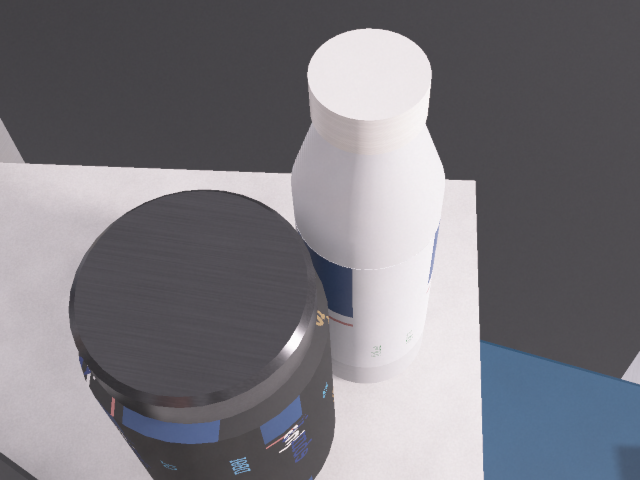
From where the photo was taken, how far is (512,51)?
1.984 feet

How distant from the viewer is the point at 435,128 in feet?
2.30

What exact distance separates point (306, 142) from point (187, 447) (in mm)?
86

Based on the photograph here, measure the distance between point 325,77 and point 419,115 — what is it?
0.03m

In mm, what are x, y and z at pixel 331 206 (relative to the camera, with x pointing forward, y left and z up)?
(224, -3, 9)

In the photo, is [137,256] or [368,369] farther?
[368,369]

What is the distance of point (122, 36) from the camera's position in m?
0.74

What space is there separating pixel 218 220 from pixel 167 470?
75 mm

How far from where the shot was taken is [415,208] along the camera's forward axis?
226mm

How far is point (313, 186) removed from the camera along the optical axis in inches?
8.88

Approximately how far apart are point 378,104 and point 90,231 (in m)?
0.19

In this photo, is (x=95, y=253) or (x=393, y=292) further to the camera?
(x=393, y=292)

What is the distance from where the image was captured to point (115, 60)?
2.524 ft

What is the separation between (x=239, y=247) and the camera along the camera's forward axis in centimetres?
22.2

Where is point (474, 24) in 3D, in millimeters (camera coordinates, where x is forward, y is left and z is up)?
(596, -109, 153)

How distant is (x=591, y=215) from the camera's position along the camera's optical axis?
2.392ft

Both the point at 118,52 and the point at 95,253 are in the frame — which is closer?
the point at 95,253

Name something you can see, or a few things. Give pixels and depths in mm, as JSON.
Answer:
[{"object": "bottle", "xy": [370, 198], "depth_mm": 219}]
